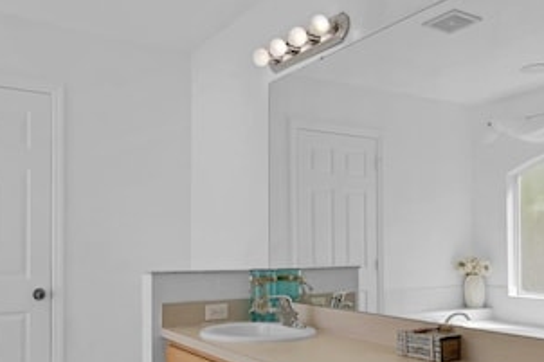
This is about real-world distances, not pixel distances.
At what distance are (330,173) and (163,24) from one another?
1553mm

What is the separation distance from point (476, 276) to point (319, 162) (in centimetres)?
98

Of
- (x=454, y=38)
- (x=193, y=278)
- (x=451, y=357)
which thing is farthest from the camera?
(x=193, y=278)

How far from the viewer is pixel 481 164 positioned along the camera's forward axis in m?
1.86

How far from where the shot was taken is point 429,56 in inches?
85.8

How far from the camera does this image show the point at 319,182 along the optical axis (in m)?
2.61

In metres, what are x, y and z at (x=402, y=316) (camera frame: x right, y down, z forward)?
(0.47, 0.49, 2.07)

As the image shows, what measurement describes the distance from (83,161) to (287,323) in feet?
5.42

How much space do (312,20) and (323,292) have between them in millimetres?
1192

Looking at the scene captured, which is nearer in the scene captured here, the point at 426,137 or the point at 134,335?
the point at 426,137

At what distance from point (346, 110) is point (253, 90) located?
0.86 m

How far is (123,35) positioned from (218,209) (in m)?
1.17

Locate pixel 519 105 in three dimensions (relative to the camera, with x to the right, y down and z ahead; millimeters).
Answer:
(728, -216, 1774)

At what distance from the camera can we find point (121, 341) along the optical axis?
347 centimetres

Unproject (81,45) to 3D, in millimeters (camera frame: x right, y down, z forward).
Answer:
(-1101, -768, 3569)

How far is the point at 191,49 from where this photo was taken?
3896 millimetres

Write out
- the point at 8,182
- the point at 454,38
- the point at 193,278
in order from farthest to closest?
the point at 8,182, the point at 193,278, the point at 454,38

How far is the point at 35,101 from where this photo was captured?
3.38 metres

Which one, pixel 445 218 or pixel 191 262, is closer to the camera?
pixel 445 218

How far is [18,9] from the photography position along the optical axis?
3.30 meters

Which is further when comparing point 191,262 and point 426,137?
point 191,262

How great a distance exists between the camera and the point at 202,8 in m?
3.32

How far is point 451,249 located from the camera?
1937mm
